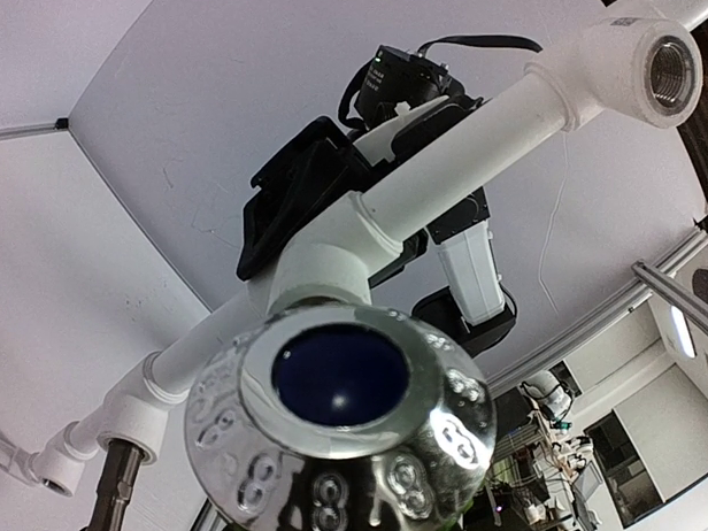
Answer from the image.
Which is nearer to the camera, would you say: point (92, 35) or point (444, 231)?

I'd say point (444, 231).

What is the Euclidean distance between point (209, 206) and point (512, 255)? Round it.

Estimated: 23 inches.

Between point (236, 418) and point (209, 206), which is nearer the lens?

It looks like point (236, 418) is nearer.

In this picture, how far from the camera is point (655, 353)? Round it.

The camera is 137 inches from point (655, 353).

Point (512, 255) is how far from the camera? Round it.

26 inches.

